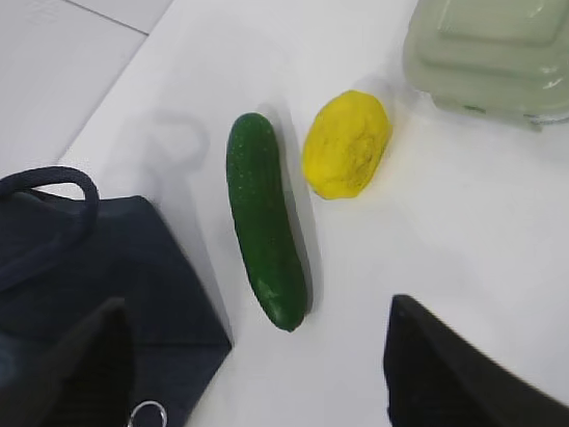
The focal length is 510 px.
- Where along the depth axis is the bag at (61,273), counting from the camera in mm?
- 357 millimeters
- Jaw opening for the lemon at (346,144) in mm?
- 48 millimeters
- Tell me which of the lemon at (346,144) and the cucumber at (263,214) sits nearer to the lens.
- the lemon
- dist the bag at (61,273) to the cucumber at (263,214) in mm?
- 146 millimeters
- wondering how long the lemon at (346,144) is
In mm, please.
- 67 millimeters
